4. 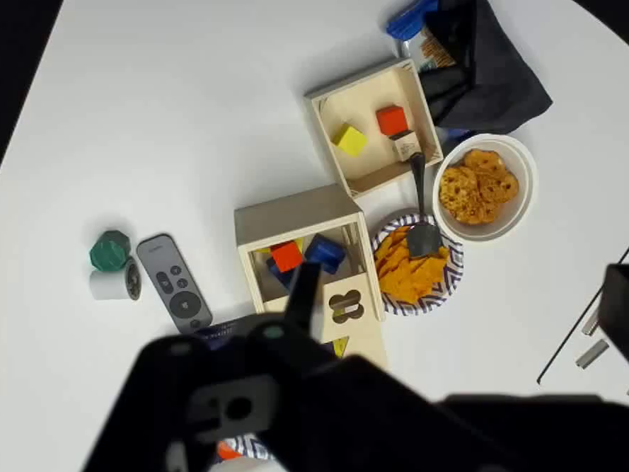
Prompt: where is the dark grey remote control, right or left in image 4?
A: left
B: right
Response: A

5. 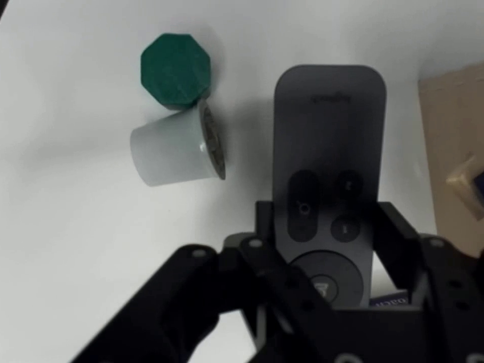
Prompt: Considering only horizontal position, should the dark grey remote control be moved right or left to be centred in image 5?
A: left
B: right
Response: A

